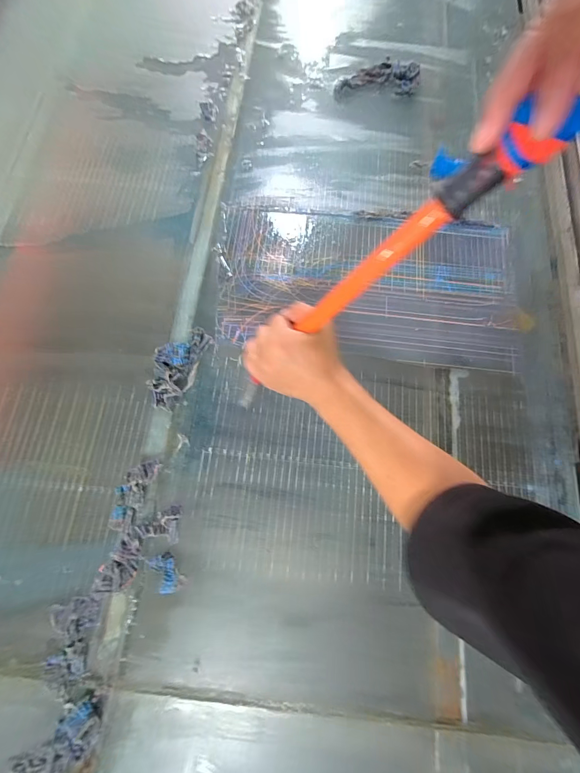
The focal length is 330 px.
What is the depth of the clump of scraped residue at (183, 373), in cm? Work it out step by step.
Opposite edges: (197, 327), (161, 408)
True size ≈ 12.7 cm
Size in pixels = sqrt((197 - 161)^2 + (408 - 327)^2) = 89 px
Depth = focal length * true size / size in pixels = 330 * 12.7 / 89 = 47.1 cm
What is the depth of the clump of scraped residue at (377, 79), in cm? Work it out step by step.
Opposite edges: (335, 82), (420, 78)
True size ≈ 16.3 cm
Size in pixels = sqrt((420 - 335)^2 + (82 - 78)^2) = 85 px
Depth = focal length * true size / size in pixels = 330 * 16.3 / 85 = 63.3 cm
